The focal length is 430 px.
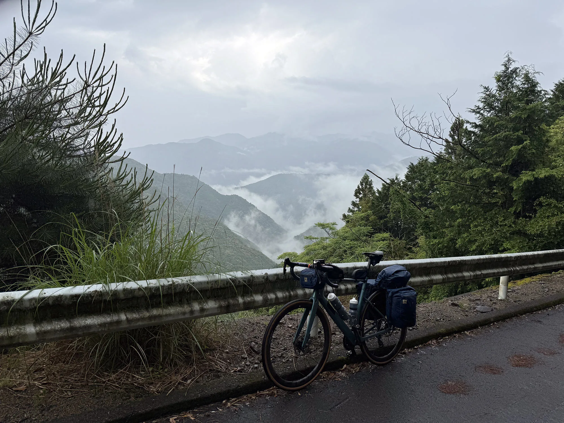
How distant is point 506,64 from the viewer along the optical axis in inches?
808

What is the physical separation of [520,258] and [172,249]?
5.65 meters

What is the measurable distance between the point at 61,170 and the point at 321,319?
5604mm

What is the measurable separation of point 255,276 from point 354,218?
35.8 m

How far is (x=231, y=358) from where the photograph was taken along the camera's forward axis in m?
3.70

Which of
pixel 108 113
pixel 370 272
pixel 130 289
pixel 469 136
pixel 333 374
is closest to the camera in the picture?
pixel 130 289

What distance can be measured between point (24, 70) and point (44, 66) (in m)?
0.32

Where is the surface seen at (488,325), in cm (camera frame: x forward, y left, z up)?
(529, -253, -140)

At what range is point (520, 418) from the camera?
9.83 feet

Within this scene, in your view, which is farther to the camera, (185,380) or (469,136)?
(469,136)

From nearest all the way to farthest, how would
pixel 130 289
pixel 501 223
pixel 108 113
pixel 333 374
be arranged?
pixel 130 289 → pixel 333 374 → pixel 108 113 → pixel 501 223

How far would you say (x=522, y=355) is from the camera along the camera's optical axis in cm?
427

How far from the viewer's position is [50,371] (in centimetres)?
312

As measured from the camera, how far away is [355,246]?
89.9 feet

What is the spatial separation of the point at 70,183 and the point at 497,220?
17.0 m

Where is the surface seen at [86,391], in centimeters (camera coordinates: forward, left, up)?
(297, 134, -124)

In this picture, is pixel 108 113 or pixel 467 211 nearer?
pixel 108 113

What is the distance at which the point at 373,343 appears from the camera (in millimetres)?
3984

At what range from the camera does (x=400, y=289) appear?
3848 millimetres

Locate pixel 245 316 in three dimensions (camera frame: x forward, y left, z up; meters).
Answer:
(5.11, 0.43, -1.24)

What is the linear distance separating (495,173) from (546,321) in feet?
50.6

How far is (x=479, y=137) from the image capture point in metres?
21.5

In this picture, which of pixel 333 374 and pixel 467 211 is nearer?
pixel 333 374
